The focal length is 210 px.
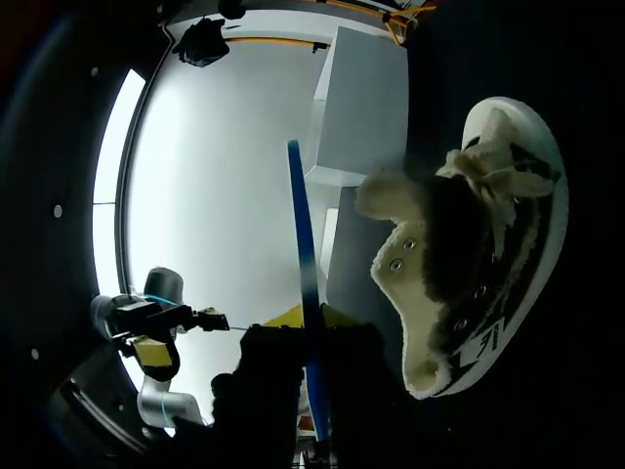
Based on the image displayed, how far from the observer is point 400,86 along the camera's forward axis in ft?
0.86

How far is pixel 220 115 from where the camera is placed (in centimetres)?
128.5

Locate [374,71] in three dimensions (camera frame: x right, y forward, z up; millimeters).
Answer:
(100, 254, 268)

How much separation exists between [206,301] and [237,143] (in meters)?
1.29

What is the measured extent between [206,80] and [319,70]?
3.150ft

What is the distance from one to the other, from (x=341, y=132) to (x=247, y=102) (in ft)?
4.74

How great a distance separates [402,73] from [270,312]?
170.6 centimetres

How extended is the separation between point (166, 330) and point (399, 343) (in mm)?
322

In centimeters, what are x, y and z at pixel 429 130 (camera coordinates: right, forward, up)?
(16.0, 22.7, 14.2)

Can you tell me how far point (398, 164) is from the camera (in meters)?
0.29

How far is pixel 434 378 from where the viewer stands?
0.382 feet

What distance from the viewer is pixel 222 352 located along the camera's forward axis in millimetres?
1542

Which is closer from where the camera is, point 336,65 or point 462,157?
point 462,157

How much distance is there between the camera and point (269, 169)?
1408 millimetres

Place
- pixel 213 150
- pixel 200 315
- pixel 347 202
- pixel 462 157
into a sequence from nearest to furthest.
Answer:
pixel 462 157 → pixel 200 315 → pixel 347 202 → pixel 213 150

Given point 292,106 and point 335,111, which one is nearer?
point 335,111

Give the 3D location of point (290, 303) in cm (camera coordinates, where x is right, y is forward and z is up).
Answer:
(-19.4, 160.9, -57.5)

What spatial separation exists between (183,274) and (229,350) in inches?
31.73

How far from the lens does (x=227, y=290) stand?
1.50 m

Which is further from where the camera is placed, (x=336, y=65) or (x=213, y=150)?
(x=213, y=150)

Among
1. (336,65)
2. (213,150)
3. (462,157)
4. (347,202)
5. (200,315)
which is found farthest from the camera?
(213,150)

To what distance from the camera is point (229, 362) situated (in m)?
1.57

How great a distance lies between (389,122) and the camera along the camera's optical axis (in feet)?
0.91
